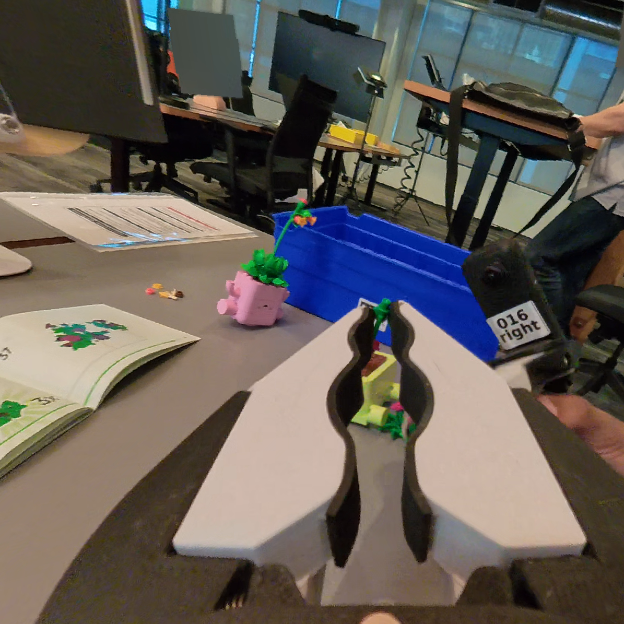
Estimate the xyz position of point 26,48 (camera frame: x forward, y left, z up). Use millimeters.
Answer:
(412, 220, 208)

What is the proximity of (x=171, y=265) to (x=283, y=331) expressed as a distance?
19.1 centimetres

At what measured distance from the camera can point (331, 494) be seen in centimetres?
7.0

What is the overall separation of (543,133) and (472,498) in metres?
1.742

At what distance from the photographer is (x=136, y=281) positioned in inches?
20.33

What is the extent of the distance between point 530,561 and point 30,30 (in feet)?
1.675

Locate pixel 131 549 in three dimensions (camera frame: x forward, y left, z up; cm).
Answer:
(6.6, 2.6, -3.6)

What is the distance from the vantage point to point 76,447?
283 mm

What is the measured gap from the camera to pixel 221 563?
6.2cm

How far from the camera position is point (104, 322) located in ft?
1.324

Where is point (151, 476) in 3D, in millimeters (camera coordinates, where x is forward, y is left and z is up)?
(79, 28, -30)

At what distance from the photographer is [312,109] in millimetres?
2312

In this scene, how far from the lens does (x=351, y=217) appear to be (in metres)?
0.680

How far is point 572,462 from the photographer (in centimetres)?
6.8

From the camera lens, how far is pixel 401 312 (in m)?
0.125

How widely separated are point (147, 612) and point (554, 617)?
0.174 feet
